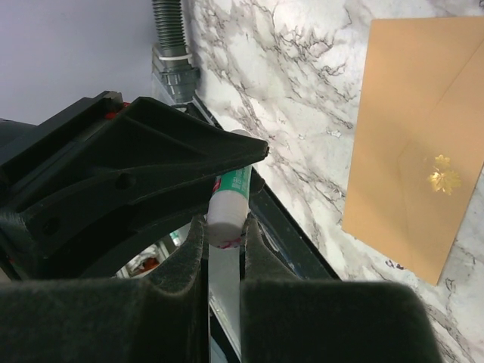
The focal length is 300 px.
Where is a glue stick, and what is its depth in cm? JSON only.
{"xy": [229, 202], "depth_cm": 14.2}
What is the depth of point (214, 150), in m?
0.162
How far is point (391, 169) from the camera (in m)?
0.275
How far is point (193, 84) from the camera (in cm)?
52.0
